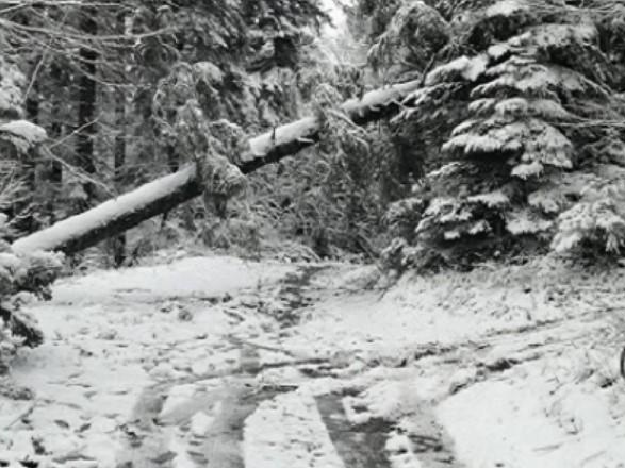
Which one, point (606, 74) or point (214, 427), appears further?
point (606, 74)

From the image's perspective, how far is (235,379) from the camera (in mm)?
8953

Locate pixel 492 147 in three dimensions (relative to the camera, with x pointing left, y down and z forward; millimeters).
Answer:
(-2895, -1396, 11988)

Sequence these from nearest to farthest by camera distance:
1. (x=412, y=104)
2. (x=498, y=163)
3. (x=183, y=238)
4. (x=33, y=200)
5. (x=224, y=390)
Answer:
(x=224, y=390), (x=498, y=163), (x=412, y=104), (x=33, y=200), (x=183, y=238)

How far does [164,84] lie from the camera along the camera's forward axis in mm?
14045

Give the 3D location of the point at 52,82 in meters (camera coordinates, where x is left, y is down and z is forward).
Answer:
(6.84, -4.00, 19.52)

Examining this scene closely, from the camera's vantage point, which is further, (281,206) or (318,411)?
(281,206)

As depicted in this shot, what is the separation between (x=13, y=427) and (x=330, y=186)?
57.8ft

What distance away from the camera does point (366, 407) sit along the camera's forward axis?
786 centimetres

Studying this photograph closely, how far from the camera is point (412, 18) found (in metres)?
14.1

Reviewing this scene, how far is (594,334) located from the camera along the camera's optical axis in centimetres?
840

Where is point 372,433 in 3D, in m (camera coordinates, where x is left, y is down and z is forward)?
(-0.57, 1.89, 7.06)

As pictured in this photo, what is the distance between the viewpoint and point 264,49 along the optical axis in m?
22.0

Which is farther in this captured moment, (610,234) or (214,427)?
(610,234)

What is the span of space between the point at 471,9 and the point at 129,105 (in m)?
11.6

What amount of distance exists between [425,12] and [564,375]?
8767 mm

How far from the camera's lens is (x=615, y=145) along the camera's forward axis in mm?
12540

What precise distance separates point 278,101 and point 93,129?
5.33m

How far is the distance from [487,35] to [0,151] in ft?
29.1

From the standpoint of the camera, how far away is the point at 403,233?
14.6 meters

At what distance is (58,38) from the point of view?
23.0 feet

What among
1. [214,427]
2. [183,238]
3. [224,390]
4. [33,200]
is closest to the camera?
[214,427]

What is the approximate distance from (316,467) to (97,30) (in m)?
10.9
